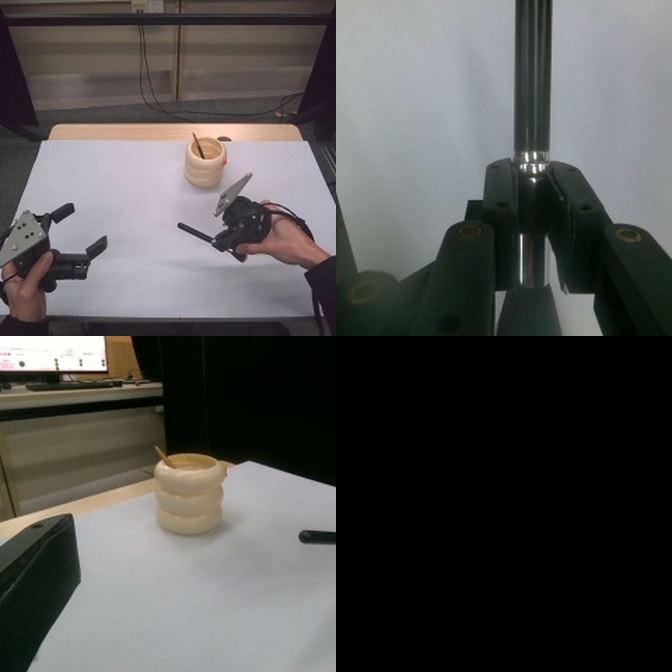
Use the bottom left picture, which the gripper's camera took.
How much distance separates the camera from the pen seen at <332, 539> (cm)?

26.3 cm

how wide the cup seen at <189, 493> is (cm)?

9.6 cm

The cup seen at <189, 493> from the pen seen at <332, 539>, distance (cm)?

20.3 cm

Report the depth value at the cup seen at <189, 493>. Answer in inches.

16.4 in

